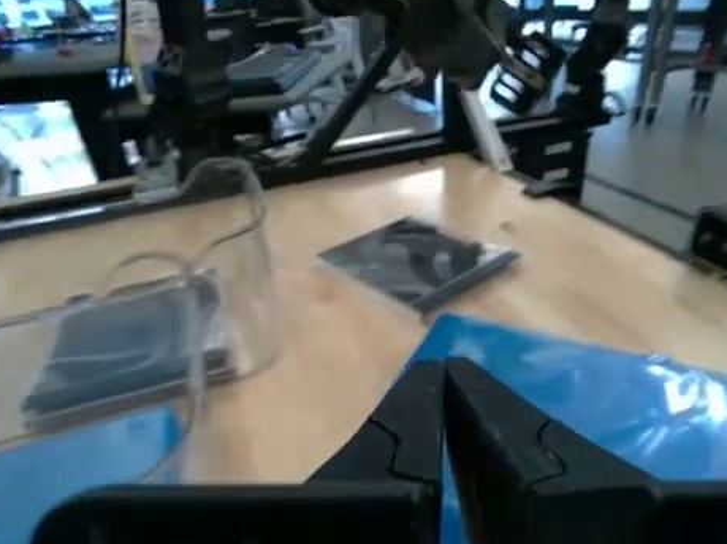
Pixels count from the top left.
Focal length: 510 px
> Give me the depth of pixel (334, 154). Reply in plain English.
In this image, the depth of pixel (334, 154) is roughly 70.4 cm.
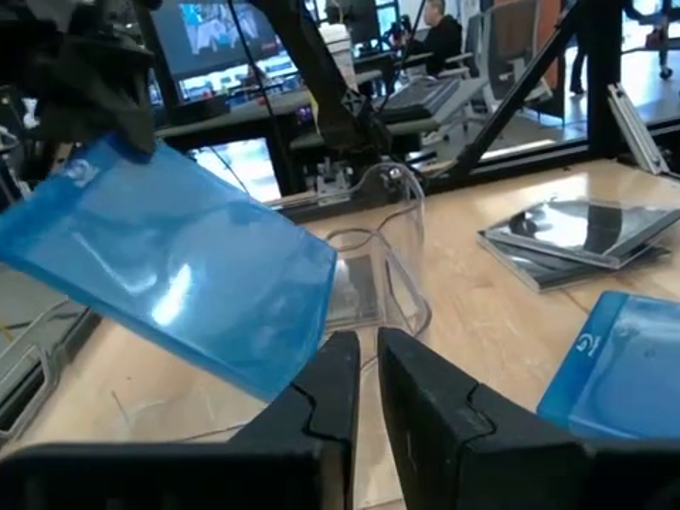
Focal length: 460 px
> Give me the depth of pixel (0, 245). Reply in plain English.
In this image, the depth of pixel (0, 245) is roughly 20.9 cm.
